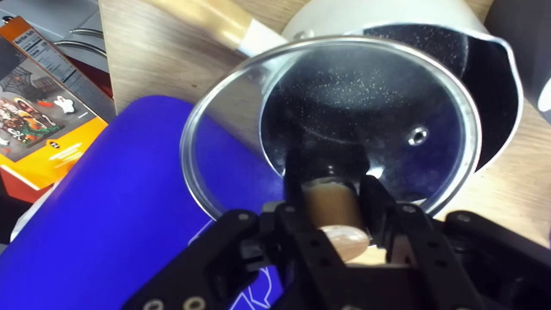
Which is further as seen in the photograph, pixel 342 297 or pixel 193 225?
pixel 193 225

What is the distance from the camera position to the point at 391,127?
16.2cm

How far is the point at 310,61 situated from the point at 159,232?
148 mm

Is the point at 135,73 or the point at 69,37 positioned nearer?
the point at 135,73

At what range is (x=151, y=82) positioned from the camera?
30.5 centimetres

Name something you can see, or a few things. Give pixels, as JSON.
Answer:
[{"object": "glass lid", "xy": [344, 113]}]

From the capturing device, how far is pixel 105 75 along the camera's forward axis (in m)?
0.596

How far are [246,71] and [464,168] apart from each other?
12.0cm

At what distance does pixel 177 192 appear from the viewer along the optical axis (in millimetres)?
232

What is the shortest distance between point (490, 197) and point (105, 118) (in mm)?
600

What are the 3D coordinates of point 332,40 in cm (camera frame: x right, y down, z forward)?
(2.2, -4.6, 12.5)

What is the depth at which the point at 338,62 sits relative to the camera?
0.137m

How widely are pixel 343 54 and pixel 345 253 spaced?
0.295 feet

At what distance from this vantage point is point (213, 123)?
15.3cm

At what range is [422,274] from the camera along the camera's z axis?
0.084 meters

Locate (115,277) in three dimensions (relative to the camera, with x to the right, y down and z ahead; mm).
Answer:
(-90, 68, 178)

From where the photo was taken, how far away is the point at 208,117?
14.9 centimetres

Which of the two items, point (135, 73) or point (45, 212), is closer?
point (45, 212)
